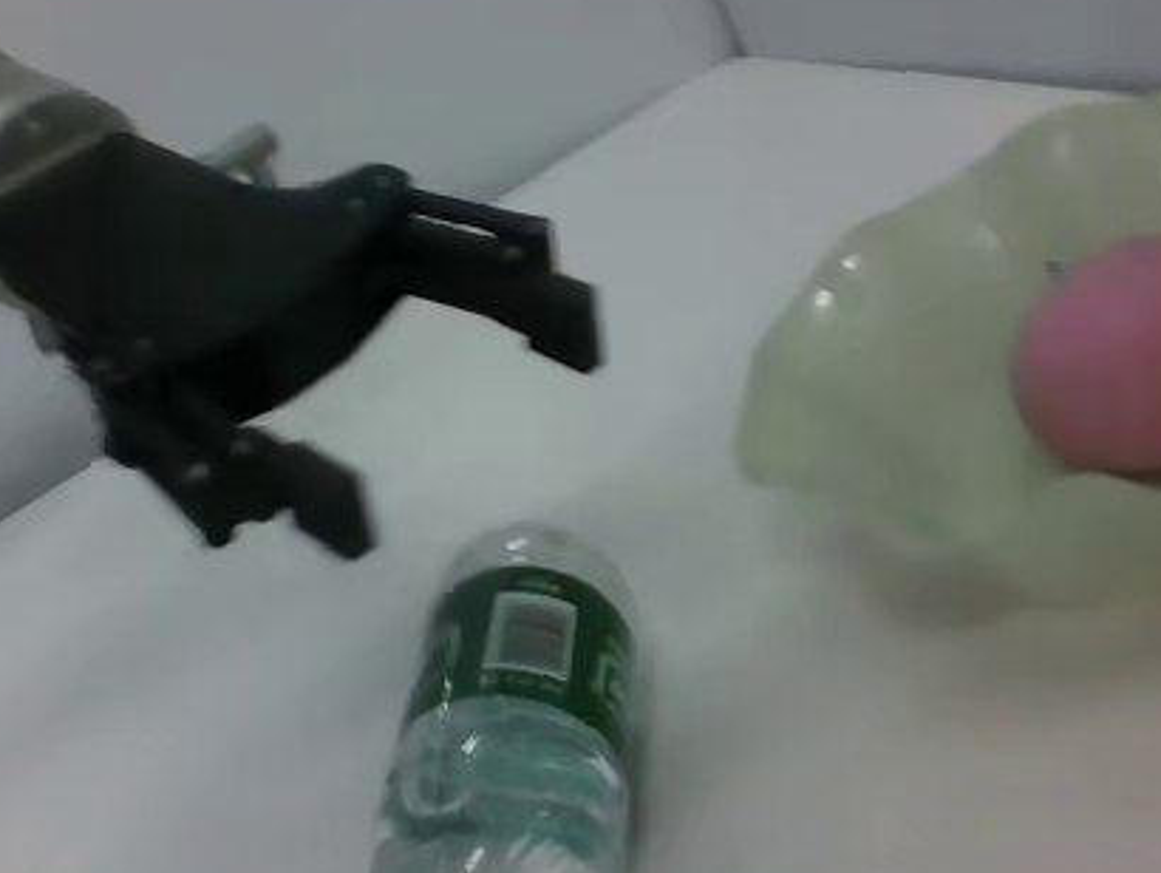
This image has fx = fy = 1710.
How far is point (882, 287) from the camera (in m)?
0.526
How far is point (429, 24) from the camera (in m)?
0.885
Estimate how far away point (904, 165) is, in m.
0.709
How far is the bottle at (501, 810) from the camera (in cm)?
40.2
